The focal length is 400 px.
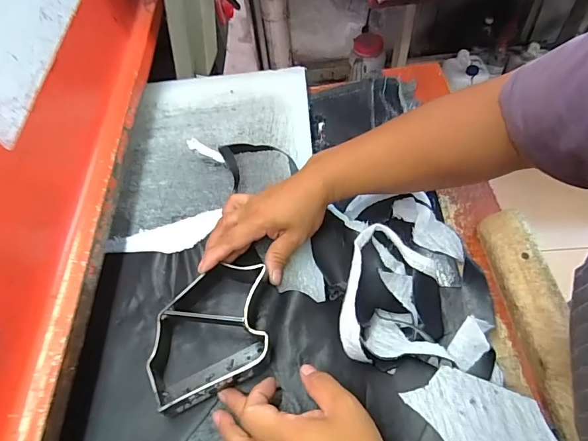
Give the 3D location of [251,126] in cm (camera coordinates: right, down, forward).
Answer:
(-5.9, -13.3, 56.9)

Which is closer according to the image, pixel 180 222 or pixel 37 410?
pixel 37 410

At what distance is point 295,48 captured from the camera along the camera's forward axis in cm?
204.7

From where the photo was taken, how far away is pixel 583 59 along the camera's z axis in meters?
0.284

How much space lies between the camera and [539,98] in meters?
0.318

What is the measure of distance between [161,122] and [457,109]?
40.5cm

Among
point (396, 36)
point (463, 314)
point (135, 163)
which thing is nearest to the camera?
point (463, 314)

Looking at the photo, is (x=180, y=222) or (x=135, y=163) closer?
(x=180, y=222)

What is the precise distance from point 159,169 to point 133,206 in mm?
64

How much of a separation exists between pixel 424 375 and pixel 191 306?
23.8cm

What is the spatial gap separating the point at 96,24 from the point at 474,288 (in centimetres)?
56.6

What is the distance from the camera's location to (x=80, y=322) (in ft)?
1.202

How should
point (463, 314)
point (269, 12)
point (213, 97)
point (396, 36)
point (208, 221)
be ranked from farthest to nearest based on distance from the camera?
1. point (396, 36)
2. point (269, 12)
3. point (213, 97)
4. point (208, 221)
5. point (463, 314)

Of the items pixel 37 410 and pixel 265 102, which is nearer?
pixel 37 410

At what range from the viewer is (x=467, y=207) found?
1.580ft

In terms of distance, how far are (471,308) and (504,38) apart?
6.449ft

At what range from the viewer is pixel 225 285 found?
0.432 metres

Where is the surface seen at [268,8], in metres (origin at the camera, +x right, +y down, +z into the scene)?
(-0.110, -0.917, 1.745)

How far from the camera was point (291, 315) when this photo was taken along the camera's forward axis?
39.6 centimetres

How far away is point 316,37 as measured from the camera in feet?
6.570

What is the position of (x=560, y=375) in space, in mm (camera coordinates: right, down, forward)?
(225, 131, 341)

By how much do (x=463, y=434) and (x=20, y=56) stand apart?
0.496 meters

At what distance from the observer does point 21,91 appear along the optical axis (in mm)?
348
